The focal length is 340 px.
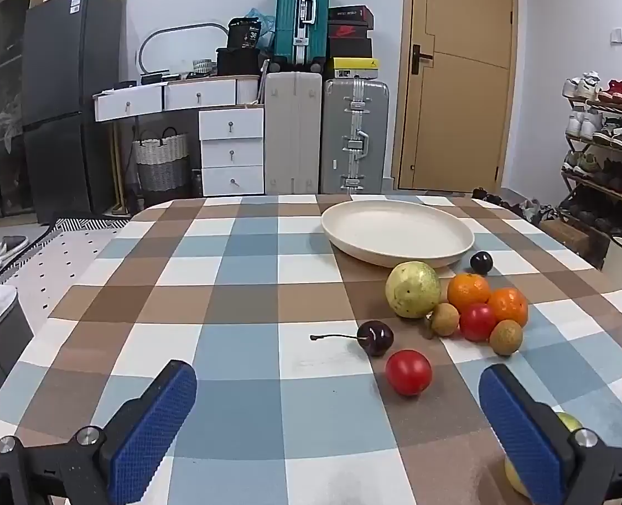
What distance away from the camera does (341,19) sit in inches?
65.73

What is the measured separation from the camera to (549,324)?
272 mm

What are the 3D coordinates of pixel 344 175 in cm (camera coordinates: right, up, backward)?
(18.1, 42.8, -184.2)

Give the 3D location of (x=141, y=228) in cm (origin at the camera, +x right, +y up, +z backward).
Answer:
(-26.4, 3.9, -48.2)

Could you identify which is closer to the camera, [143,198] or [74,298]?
[74,298]

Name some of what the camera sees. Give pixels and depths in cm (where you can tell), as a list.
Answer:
- red tomato (407, 371): 20.1 cm
- dark cherry (375, 338): 24.1 cm
- green guava (412, 290): 26.5 cm
- checked tablecloth (258, 415): 19.7 cm
- cream plate (347, 237)

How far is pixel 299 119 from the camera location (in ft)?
5.620

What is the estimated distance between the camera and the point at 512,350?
227mm

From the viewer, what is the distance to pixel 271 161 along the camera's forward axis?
5.917 ft

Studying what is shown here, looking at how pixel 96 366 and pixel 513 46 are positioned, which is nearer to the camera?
pixel 96 366

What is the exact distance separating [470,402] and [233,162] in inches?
70.23

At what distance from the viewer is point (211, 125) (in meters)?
1.674

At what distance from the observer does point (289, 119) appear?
5.604 ft

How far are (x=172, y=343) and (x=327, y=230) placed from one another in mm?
217

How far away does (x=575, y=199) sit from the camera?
152.9cm

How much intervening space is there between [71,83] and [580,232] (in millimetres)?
2920

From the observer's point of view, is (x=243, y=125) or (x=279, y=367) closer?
(x=279, y=367)

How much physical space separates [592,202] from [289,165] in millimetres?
1739
